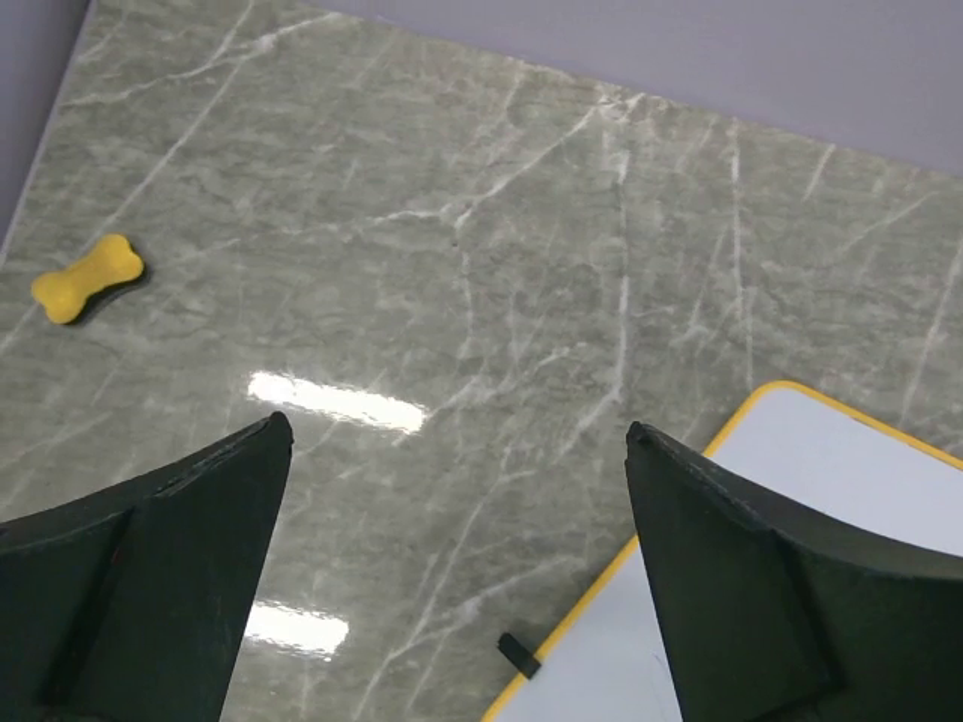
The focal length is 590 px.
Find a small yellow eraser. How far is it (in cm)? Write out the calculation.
Position in the image: (88, 280)
Edge pixels: (43, 308), (134, 249)
Size in the image = sqrt((134 - 43)^2 + (308 - 249)^2) = 108 px
Physical size: about 7.4 cm
Depth = focal length * physical size / size in the image = 590 * 7.4 / 108 = 40.4 cm
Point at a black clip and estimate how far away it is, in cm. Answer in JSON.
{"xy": [518, 653], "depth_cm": 40.1}
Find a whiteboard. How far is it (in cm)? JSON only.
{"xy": [888, 474], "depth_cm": 38.7}
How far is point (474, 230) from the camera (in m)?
0.470
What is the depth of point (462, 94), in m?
0.487
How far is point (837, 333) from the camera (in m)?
0.492
